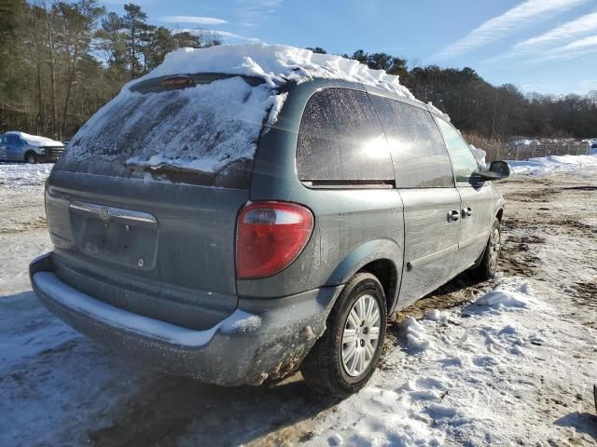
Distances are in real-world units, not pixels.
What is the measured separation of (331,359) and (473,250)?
2.41m

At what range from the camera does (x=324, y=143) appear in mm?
2467

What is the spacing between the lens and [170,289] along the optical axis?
7.32 ft

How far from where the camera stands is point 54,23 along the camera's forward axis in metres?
37.8

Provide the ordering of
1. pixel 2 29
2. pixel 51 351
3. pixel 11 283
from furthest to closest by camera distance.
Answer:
pixel 2 29
pixel 11 283
pixel 51 351

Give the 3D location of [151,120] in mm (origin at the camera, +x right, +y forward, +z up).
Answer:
(-819, 2557, 575)

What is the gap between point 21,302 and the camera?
3.93 metres

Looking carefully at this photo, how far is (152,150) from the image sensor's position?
94.3 inches

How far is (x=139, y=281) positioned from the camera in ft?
7.66

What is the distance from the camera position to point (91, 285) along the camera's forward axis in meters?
2.57

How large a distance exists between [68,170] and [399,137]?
2.14 meters

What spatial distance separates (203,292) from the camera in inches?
84.6

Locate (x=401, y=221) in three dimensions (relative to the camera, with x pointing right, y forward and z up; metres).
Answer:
(0.66, 2.93, 0.01)

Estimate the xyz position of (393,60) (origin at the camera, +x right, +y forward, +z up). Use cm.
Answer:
(1262, 6109, 2182)

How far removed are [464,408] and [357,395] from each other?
0.60 metres

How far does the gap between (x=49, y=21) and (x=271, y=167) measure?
44154 millimetres

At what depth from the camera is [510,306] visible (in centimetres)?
418

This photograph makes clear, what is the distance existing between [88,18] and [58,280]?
43.0m

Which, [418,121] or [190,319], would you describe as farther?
[418,121]

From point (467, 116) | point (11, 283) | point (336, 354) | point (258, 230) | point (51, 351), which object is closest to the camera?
point (258, 230)

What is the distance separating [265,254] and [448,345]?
1.97 meters

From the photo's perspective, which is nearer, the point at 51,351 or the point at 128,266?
the point at 128,266

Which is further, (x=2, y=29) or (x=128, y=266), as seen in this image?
(x=2, y=29)
